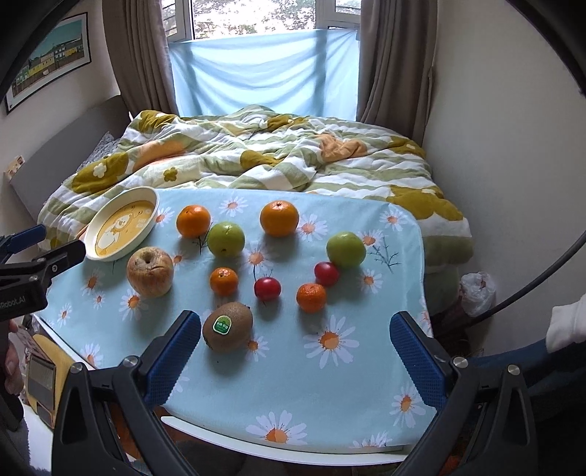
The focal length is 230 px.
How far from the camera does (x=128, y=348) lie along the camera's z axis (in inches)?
8.98

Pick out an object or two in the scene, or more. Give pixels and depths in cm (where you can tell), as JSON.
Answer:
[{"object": "wall", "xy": [513, 147]}, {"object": "stickered kiwi", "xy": [228, 331], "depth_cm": 22.1}]

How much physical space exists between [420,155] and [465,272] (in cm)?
58.7

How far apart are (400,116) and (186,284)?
1.455m

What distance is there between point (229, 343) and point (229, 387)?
5.4 centimetres

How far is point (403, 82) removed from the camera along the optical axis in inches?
36.81

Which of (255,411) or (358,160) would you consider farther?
(358,160)

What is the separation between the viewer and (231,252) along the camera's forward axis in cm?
30.1

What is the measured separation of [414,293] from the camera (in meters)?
0.254

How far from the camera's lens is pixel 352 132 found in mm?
1014

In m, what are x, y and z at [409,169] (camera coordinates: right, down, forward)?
(0.449, -0.312, 0.748)

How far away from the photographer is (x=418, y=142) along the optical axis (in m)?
1.125

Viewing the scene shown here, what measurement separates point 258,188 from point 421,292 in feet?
1.700

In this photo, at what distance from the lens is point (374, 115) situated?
115.5 centimetres

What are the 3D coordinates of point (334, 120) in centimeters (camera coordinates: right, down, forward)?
(23.6, -73.7, 111.5)

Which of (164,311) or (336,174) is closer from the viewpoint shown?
(164,311)

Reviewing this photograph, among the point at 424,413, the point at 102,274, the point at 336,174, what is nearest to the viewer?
the point at 424,413

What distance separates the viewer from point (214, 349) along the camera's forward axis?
0.221 meters
